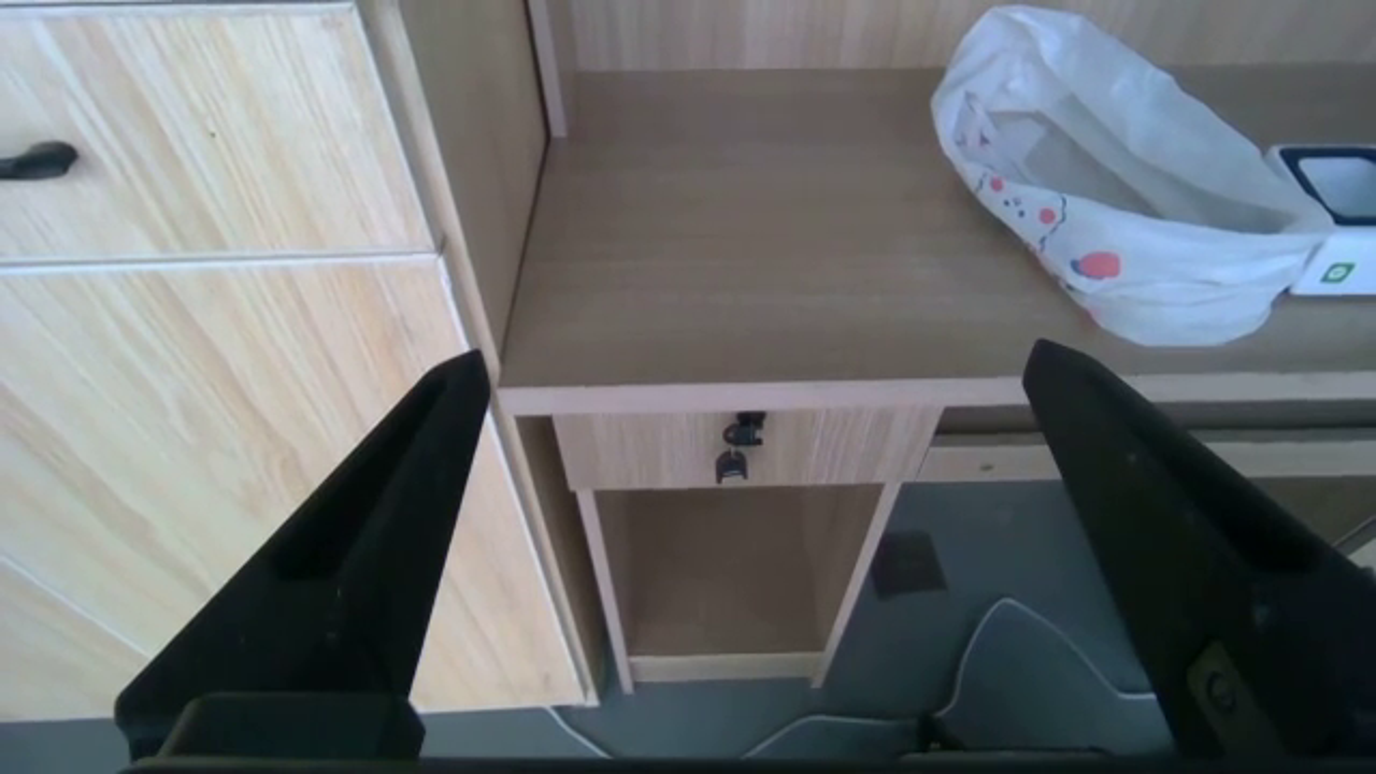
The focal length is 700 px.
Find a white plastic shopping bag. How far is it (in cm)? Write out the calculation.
Position in the image: (1140, 194)
Endpoints: (955, 55), (1269, 310)
Span in the image = sqrt((1269 - 955)**2 + (310 - 55)**2) = 405 px
Actual span ~ 33.0 cm
Depth = focal length * actual span / span in the image = 700 * 33.0 / 405 = 57.0 cm
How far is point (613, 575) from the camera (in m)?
0.778
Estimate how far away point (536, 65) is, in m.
0.633
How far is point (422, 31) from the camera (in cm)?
34.3
